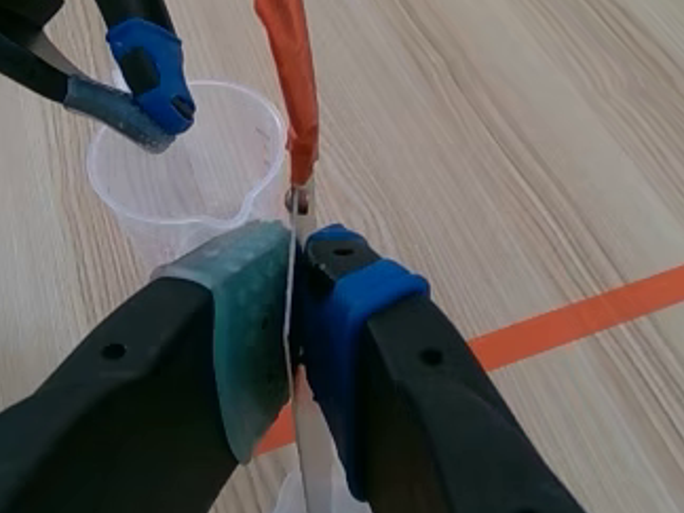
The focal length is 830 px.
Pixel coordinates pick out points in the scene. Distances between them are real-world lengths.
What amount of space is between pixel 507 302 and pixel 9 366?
0.261 m

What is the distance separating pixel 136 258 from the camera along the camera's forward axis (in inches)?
18.45

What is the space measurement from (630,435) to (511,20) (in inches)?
12.16

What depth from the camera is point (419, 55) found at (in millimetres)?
551

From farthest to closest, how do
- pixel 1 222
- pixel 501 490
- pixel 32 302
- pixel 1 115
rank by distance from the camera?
pixel 1 115, pixel 1 222, pixel 32 302, pixel 501 490

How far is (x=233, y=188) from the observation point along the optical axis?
46.7 centimetres

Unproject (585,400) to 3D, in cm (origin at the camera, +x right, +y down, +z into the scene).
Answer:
(11.9, 7.0, 39.8)

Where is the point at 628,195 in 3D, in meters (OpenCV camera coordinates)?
(0.165, -0.035, 0.471)

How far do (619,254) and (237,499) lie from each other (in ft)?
0.780

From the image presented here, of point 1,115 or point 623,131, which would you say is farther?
point 1,115

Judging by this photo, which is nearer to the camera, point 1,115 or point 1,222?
point 1,222

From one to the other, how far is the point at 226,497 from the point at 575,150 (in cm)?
28.2

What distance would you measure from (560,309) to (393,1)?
0.274 metres

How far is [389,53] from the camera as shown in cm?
55.4

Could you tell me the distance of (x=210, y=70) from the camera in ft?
1.822

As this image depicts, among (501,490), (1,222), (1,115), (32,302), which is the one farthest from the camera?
(1,115)

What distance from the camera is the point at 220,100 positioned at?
42.9 centimetres

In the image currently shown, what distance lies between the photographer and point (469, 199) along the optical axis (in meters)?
0.476

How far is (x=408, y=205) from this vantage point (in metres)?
0.476

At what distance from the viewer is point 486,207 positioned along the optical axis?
47.1 cm

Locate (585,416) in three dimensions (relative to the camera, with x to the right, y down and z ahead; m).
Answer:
(0.117, 0.077, 0.394)

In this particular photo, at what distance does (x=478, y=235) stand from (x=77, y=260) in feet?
0.739
